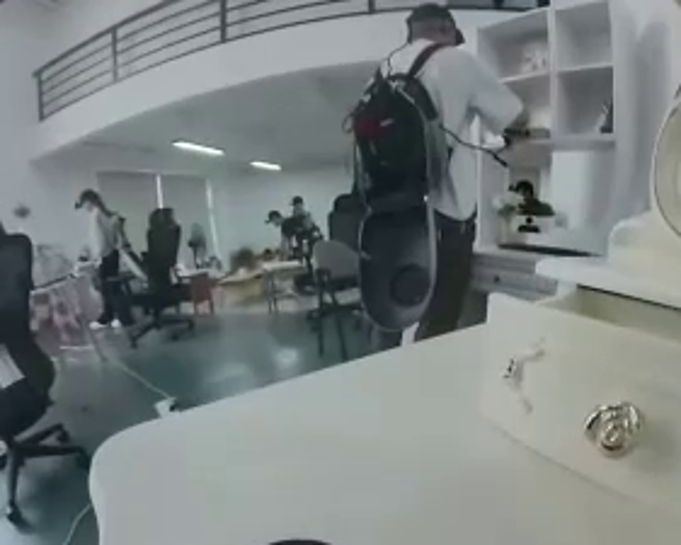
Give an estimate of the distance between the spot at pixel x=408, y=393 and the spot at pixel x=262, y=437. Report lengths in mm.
104mm.
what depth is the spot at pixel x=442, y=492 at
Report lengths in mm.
137mm.
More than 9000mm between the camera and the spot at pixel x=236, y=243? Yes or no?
No.
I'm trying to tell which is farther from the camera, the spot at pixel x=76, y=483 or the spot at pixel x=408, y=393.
The spot at pixel x=76, y=483.
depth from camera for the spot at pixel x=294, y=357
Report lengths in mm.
2623mm.
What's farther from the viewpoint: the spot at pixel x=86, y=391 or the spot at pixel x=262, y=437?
The spot at pixel x=86, y=391.
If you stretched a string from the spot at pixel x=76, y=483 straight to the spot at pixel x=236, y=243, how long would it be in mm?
4109mm.
